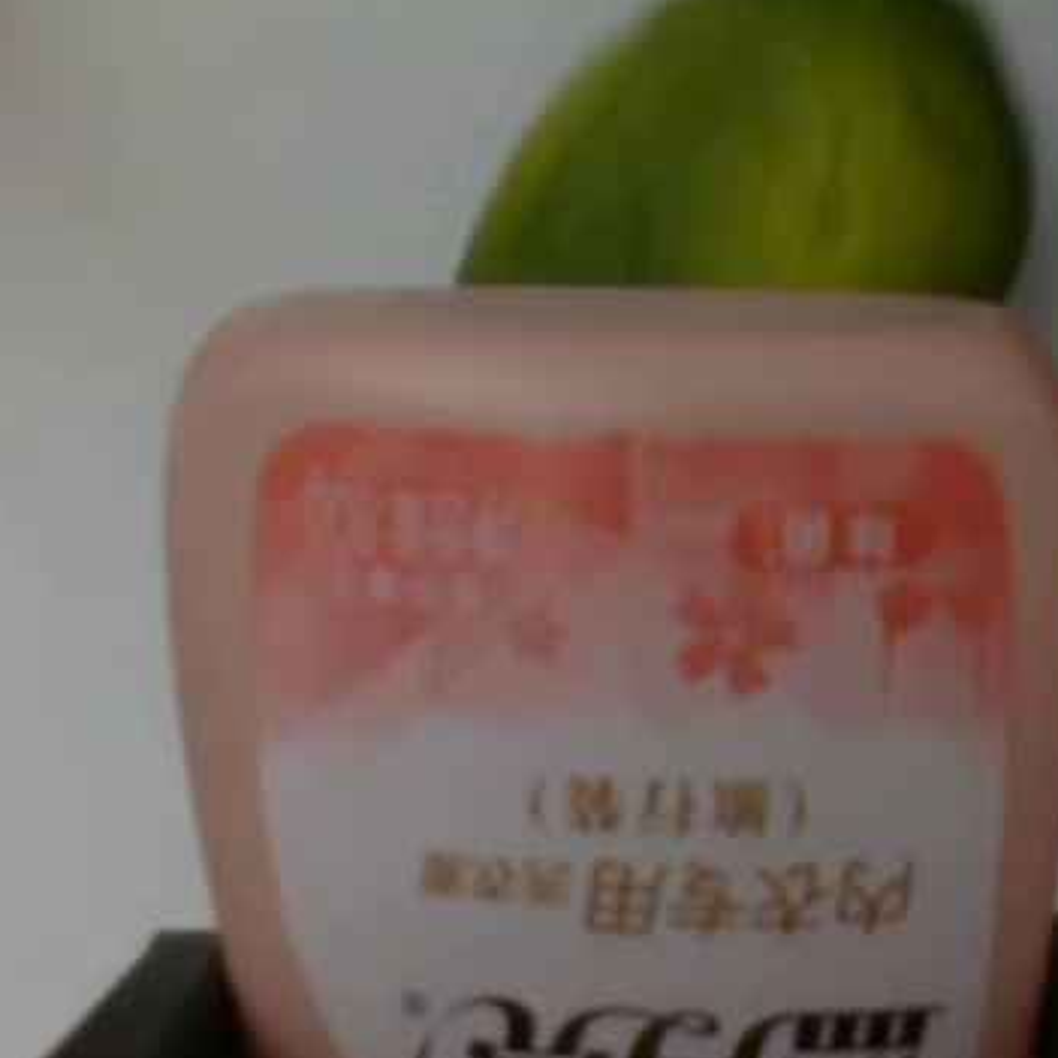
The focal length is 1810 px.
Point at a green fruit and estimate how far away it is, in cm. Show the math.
Position in the image: (767, 128)
Opposite edges: (546, 109), (1019, 123)
Size in the image = √((1019 - 546)² + (123 - 109)²) = 473 px
Actual size ≈ 6.1 cm
Distance from the camera = focal length × actual size / size in the image = 1810 × 6.1 / 473 = 23.3 cm
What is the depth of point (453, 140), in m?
0.283
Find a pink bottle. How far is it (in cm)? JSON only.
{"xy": [631, 791], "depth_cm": 9.1}
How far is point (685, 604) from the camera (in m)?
0.088
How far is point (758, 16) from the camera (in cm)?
22.2
